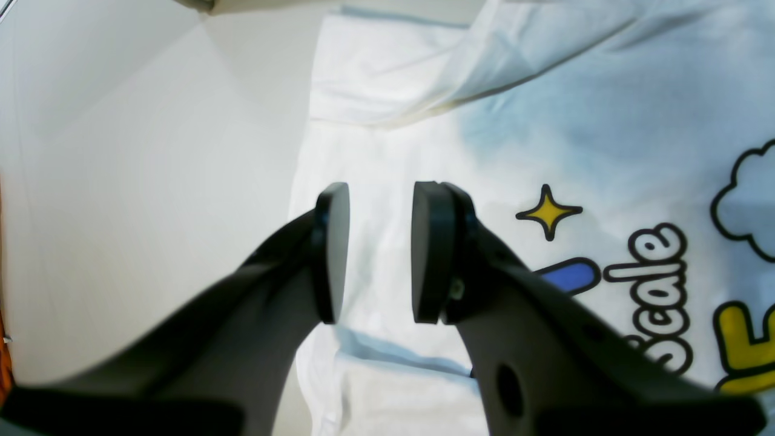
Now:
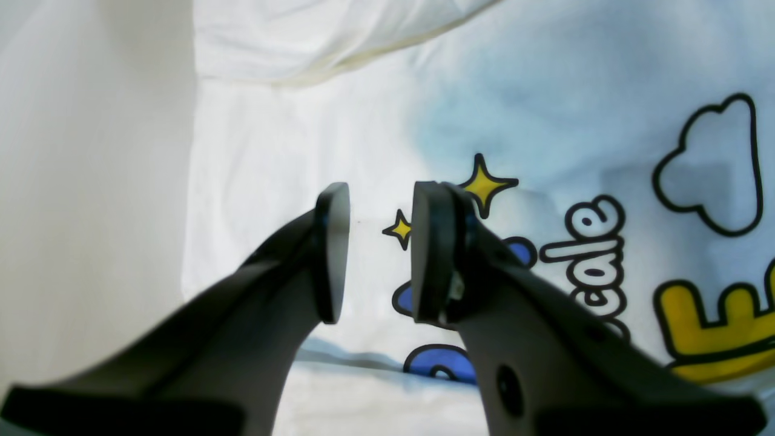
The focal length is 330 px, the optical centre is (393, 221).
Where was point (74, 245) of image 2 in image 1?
[186, 253]
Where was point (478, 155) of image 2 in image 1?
[545, 185]
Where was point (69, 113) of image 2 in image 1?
[194, 145]
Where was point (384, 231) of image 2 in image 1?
hidden
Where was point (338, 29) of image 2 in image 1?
[429, 83]
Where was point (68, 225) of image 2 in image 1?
[182, 236]
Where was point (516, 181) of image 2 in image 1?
[580, 209]
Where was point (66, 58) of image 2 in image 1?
[197, 101]
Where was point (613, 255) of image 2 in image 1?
[676, 278]
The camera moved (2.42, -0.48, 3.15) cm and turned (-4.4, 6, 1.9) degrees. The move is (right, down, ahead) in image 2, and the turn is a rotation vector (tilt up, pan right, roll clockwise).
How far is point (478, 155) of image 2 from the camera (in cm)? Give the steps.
In image 1: (545, 185)
Lens distortion: small
Without the rotation = (545, 185) rotated by (4.4, -6, -1.9) degrees = (505, 157)
Shift in x = 505 − 478 = 27 px
Pixels from centre = 505 − 393 = 112 px
Depth = (focal length × move right − pixels from centre × move ahead) ÷ shift = (330 × 2.42 − 112 × 3.15) ÷ 27 = (798.6 − 352.8) ÷ 27 = 445.8 ÷ 27 = 16.5 cm
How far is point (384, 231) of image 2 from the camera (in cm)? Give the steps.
In image 1: hidden, so can't triangulate
Estimated depth ≈ 18.0 cm
